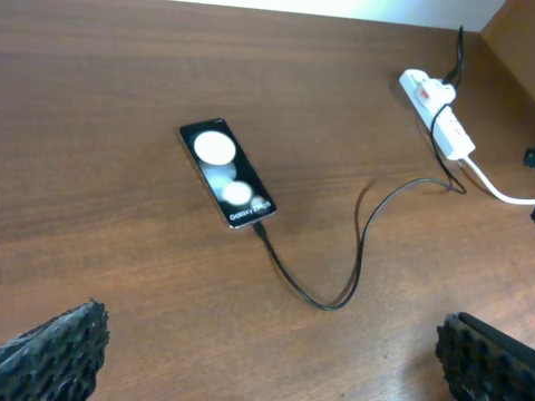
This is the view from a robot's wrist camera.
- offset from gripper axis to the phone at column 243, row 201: left: 1.9 inches, then down: 5.2 inches
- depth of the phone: 18.4 inches
